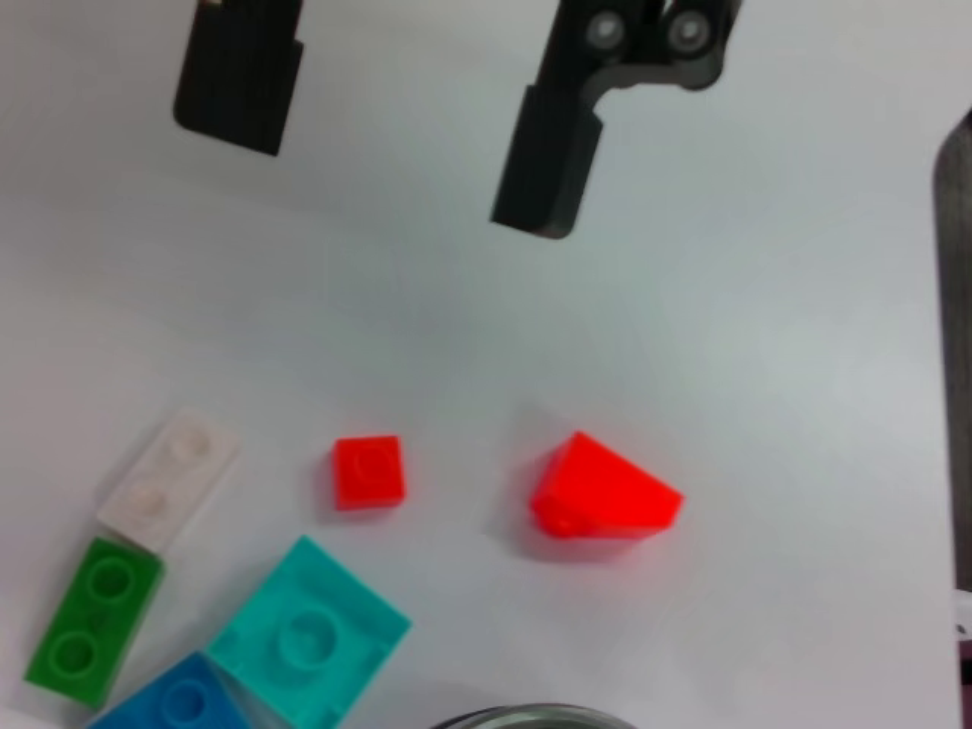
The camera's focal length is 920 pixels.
The width of the white block at column 169, row 479 is 0.018 m.
Looking through the camera, the red wedge block at column 606, row 492 is about 0.229 m away.
The small red block at column 368, row 473 lies at roughly 0.222 m from the camera.
Seen from the camera, the teal block at column 307, row 646 lies at a depth of 0.205 m.
A grasp on the red wedge block at column 606, row 492 requires a jaw opening of about 0.031 m.
Lengthwise, the white block at column 169, row 479 comes in at around 0.031 m.
